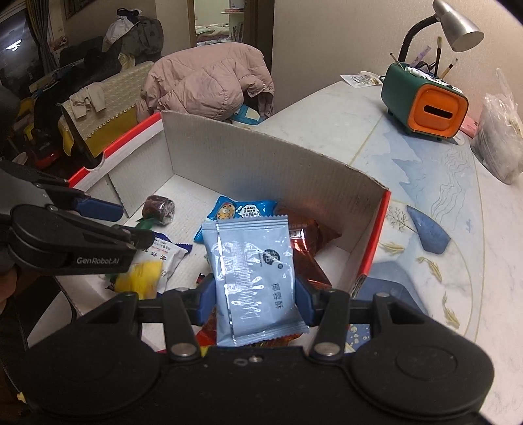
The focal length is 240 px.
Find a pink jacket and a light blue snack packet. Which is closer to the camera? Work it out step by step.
Pink jacket: pixel (206, 80), depth ≈ 76.8 cm
Light blue snack packet: pixel (249, 253), depth ≈ 14.2 cm
Comparison: 14.2 < 76.8
Answer: light blue snack packet
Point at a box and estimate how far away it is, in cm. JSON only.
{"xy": [191, 160], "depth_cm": 30.5}
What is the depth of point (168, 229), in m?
0.286
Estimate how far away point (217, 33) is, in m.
2.562
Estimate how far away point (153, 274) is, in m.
0.210
